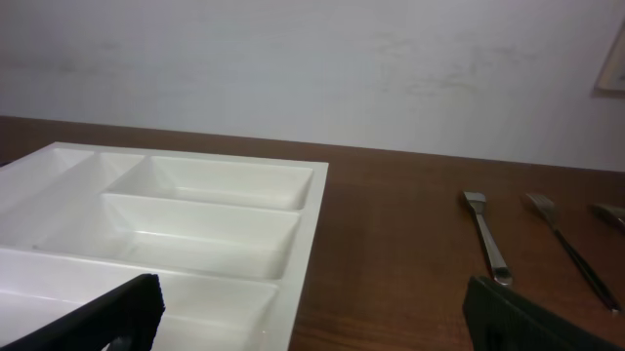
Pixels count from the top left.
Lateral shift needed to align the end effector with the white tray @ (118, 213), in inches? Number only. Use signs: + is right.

-9.2

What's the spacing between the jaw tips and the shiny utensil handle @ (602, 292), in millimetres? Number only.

377

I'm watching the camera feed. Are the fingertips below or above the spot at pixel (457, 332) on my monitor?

above

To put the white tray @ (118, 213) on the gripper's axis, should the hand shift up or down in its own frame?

down

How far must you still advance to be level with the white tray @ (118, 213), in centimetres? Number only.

25.5

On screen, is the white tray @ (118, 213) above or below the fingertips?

above

